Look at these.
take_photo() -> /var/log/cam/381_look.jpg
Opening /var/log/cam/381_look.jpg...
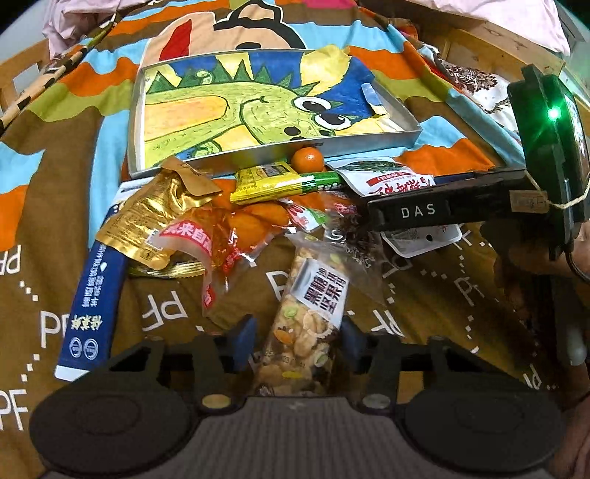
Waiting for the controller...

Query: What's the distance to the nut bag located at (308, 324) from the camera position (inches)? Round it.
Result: 5 inches.
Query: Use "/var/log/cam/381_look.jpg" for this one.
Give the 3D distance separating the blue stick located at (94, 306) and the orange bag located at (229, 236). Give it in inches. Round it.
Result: 4 inches.
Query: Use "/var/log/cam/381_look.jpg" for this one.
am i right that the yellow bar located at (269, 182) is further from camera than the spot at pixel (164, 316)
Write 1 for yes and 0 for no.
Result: 1
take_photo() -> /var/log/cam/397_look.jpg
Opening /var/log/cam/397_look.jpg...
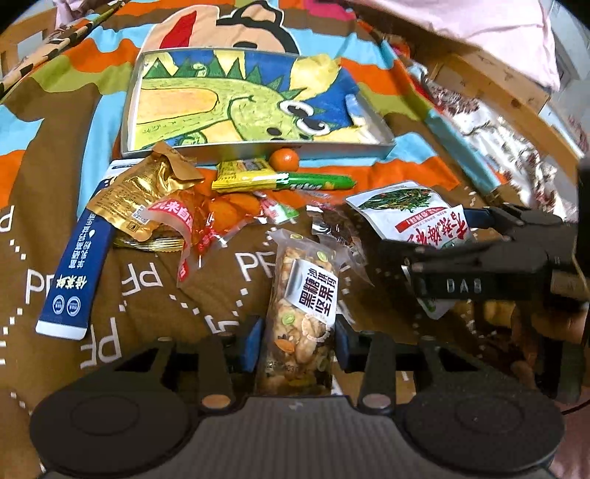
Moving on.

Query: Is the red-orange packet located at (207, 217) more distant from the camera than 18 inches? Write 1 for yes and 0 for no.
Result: 0
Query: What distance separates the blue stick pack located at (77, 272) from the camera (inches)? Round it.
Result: 5 inches.
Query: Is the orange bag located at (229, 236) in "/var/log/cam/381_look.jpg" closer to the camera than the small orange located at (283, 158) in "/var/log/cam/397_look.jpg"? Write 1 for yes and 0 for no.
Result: 1
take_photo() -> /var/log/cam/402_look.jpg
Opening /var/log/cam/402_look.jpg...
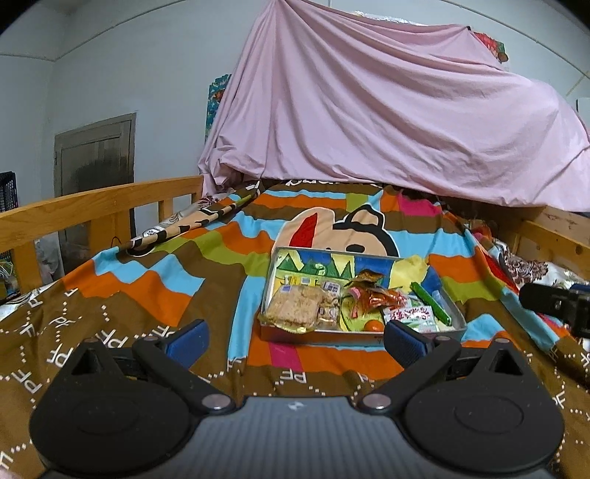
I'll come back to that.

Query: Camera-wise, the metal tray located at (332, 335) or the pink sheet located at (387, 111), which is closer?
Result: The metal tray.
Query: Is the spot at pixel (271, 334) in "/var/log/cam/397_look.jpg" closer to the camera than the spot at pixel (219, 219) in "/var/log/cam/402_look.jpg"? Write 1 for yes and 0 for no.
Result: 1
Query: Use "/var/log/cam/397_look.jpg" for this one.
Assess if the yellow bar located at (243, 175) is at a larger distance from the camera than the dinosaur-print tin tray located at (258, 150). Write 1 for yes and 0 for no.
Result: 0
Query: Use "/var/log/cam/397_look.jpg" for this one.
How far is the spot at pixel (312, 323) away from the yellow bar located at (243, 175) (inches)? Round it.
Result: 5 inches.
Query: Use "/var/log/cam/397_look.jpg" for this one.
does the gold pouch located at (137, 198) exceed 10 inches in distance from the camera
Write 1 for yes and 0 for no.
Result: 0
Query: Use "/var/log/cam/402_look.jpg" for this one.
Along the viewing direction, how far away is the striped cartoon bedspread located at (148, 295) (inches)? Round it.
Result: 13 inches.
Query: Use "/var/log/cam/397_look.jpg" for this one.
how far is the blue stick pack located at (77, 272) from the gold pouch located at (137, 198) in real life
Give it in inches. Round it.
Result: 3 inches.
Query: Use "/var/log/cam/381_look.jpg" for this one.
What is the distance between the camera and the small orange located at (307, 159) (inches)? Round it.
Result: 10 inches.
